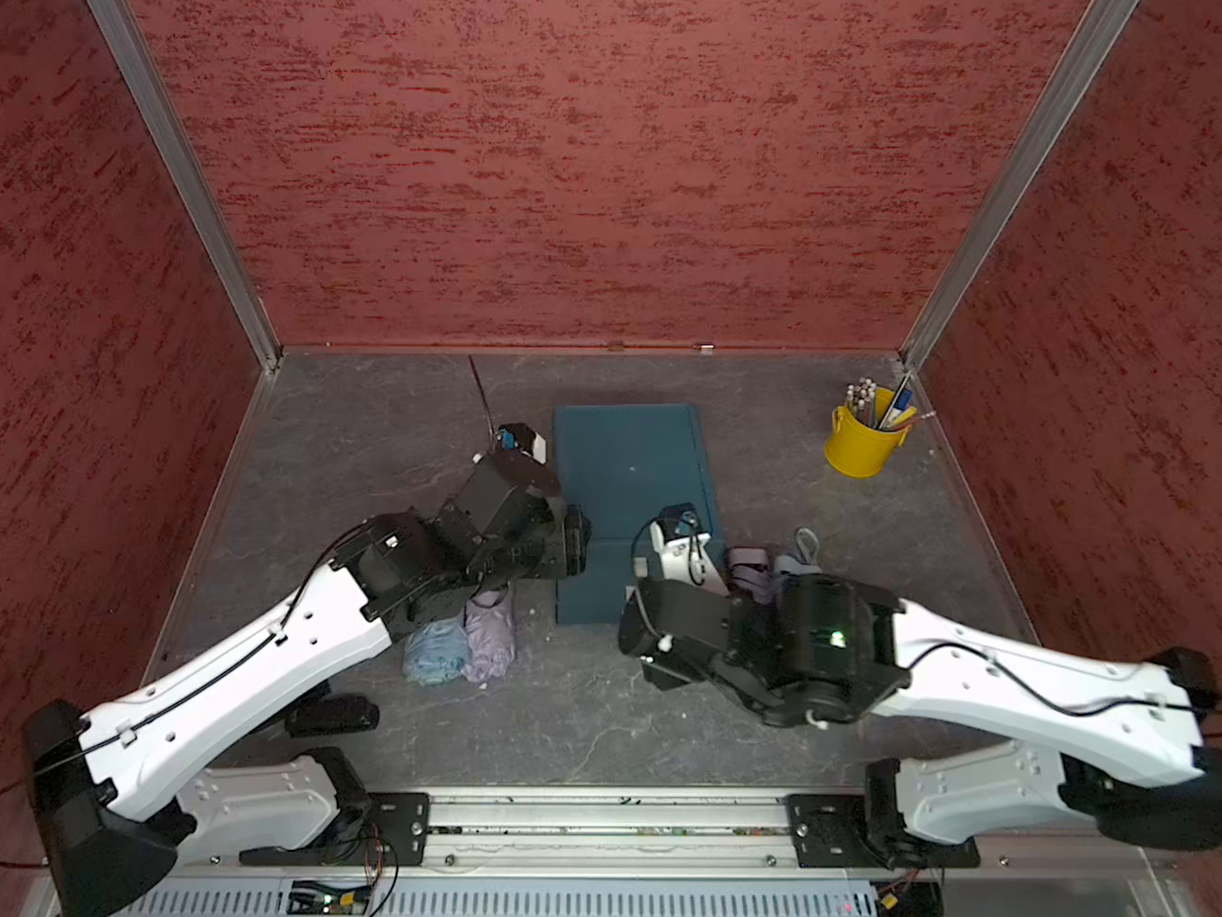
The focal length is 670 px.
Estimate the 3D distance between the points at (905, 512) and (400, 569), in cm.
84.5
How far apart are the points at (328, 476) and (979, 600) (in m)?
0.98
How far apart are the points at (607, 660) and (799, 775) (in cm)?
25.9
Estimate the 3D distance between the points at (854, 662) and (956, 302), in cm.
95.5
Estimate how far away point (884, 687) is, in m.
0.40
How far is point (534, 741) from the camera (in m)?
0.82
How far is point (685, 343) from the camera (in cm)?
127.3
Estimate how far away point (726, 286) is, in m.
1.16
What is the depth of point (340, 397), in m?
1.17
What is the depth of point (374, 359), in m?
1.22
